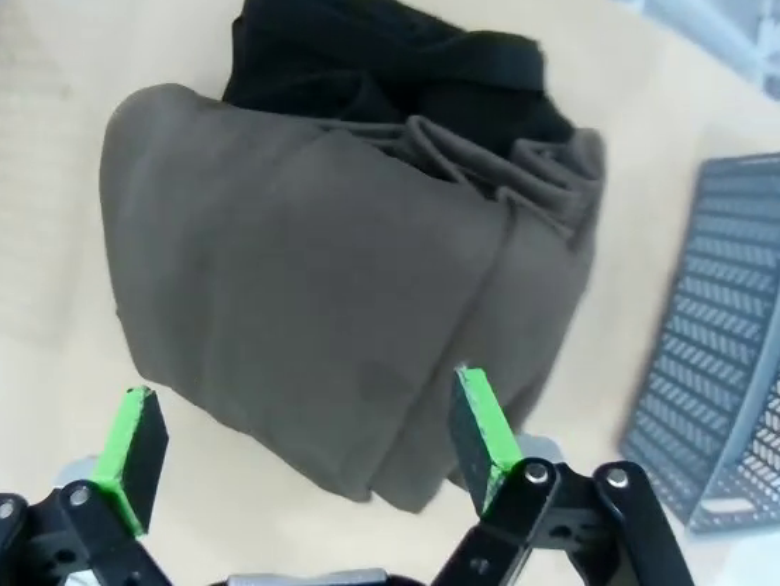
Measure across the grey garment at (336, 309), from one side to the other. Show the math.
Actual span ≈ 19.1 cm
Edges: (317, 483), (357, 125)
Span in the image = √((357 − 317)² + (483 − 125)²) = 360 px
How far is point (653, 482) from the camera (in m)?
0.326
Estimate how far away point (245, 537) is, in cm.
38.4
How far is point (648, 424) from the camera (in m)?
0.357
